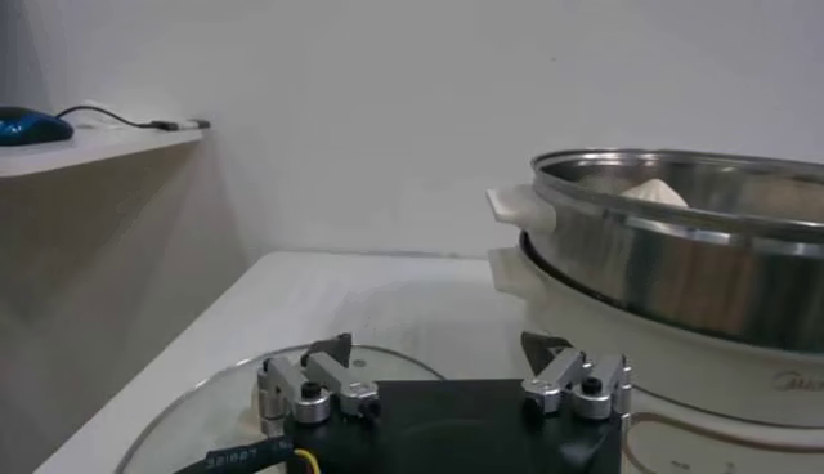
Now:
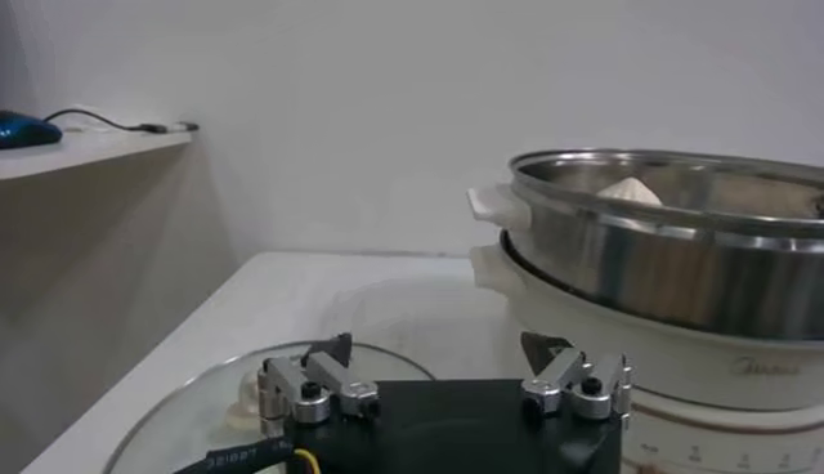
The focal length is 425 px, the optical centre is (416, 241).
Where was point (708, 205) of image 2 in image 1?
[738, 208]
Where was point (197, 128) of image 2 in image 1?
[209, 125]
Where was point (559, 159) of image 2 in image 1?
[582, 159]
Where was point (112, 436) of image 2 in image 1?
[122, 438]
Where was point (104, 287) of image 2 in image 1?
[115, 285]
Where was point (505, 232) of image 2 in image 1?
[525, 234]
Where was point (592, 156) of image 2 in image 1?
[616, 156]
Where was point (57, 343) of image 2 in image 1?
[67, 340]
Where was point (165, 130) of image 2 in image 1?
[176, 128]
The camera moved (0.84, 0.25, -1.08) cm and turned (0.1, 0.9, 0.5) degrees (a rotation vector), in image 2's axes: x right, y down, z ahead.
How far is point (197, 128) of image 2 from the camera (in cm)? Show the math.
In image 1: (209, 125)
Lens distortion: small
Corrected for the turn = (209, 125) rotated by (-0.1, -0.9, -0.5) degrees = (200, 127)
Disparity in x = 200 - 197 = 3 px, too small to triangulate
Depth ≈ 69.2 cm
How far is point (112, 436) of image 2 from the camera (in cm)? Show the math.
In image 1: (122, 438)
Lens distortion: small
Corrected for the turn = (122, 438) rotated by (-0.1, -0.9, -0.5) degrees = (114, 444)
Disparity in y = 444 - 436 = 8 px, too small to triangulate
Depth ≈ 36.3 cm
